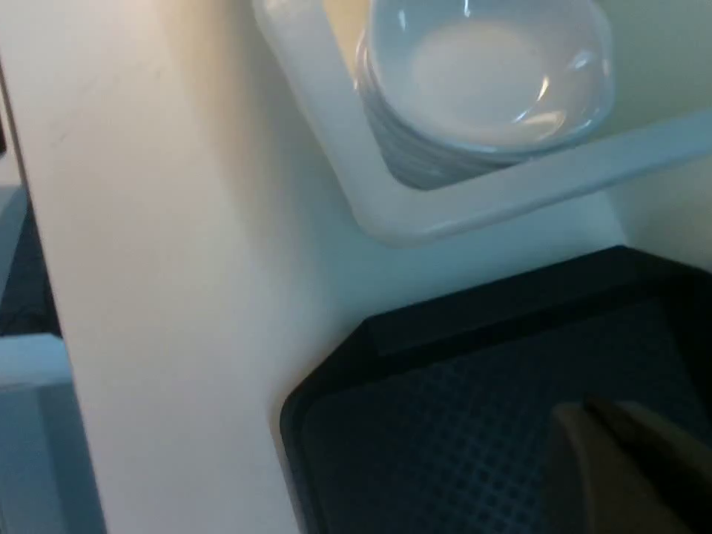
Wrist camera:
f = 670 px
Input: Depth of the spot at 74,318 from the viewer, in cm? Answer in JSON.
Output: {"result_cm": 43.1}
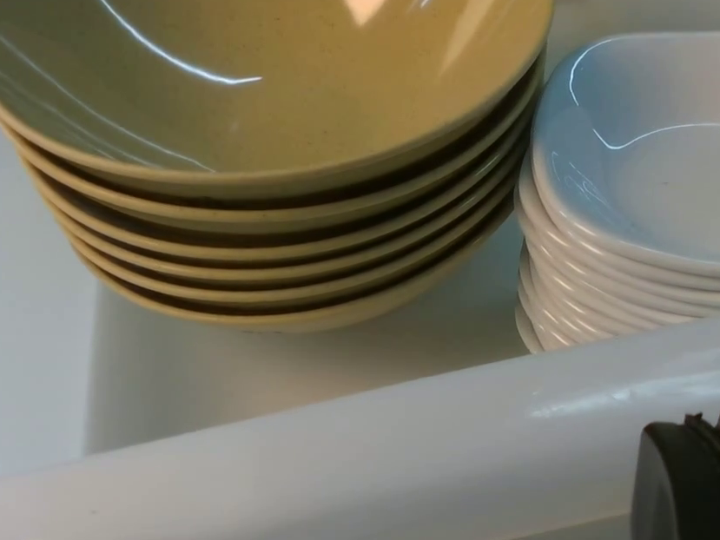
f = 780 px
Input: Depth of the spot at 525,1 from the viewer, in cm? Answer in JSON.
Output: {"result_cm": 31.0}
